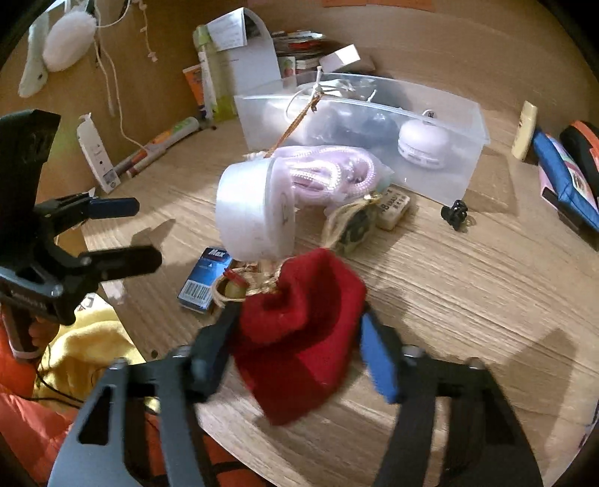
what's the real distance the point at column 251, row 345 to the point at column 393, row 123
Reply in plain English. -> The distance is about 7.1 inches.
What is the distance between the camera and the point at column 251, row 345? Reply in plain English. -> Approximately 3.9 inches.
Compare the depth of the point at column 393, row 123 and the point at column 207, row 142; which is closer to the camera? Reply in plain English. -> the point at column 393, row 123
How much more distant than the point at column 138, row 294 is the point at column 281, row 83? Reply in plain English. -> 4.0 inches more distance.
Report the depth value at the point at column 459, row 141. Reply in plain English. -> It's roughly 4.8 inches from the lens.
